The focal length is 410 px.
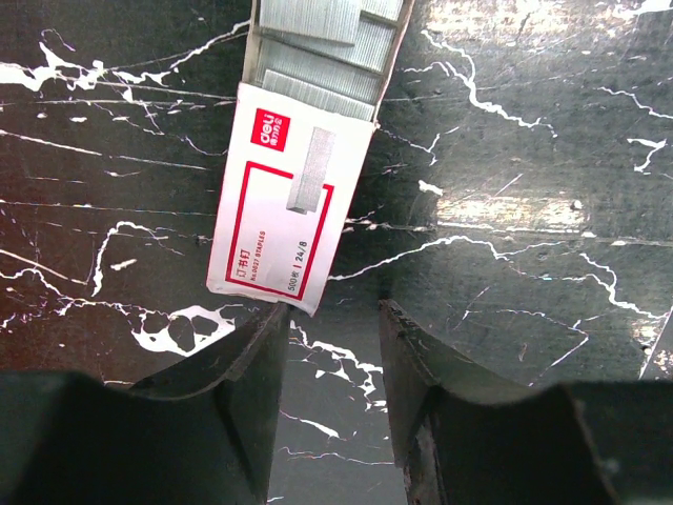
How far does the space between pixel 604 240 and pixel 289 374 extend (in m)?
0.126

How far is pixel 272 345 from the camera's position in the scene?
4.27 inches

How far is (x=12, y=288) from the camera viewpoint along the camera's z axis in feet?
0.529

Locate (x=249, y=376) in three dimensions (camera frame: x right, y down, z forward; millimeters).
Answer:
(-18, 24, 82)

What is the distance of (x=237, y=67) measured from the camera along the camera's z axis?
0.119m

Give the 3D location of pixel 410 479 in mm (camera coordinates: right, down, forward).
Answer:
(16, 49, 89)

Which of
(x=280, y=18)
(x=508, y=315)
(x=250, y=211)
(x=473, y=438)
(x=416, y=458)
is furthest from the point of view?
(x=508, y=315)

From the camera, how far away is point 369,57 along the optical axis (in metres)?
0.109

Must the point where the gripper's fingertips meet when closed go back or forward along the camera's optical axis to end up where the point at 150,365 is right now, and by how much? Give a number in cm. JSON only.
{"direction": "forward", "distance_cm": 2.5}

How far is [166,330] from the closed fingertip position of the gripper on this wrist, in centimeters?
7.0

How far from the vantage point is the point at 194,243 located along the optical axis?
5.76 inches

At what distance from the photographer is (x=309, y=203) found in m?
0.123

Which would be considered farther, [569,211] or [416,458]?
[569,211]

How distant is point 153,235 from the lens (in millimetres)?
146

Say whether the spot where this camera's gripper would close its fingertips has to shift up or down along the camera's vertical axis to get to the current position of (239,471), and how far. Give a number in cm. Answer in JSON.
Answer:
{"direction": "down", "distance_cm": 2.0}

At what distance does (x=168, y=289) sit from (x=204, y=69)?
8.1 centimetres

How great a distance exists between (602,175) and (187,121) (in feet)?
0.425

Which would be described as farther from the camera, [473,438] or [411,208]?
[411,208]

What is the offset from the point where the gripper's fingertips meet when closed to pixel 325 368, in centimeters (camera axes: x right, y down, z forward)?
(-0.3, 2.7, 1.8)

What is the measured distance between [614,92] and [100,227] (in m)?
0.171

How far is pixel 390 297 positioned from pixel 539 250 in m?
0.053

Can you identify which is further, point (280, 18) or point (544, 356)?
point (544, 356)

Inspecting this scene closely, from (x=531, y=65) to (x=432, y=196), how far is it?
45mm

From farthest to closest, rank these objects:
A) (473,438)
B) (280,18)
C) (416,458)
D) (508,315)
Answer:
1. (508,315)
2. (280,18)
3. (416,458)
4. (473,438)

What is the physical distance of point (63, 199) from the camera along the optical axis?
14.2cm

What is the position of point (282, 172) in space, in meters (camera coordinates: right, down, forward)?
(-0.016, -0.025, 0.120)

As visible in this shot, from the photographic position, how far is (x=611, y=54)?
0.364 feet
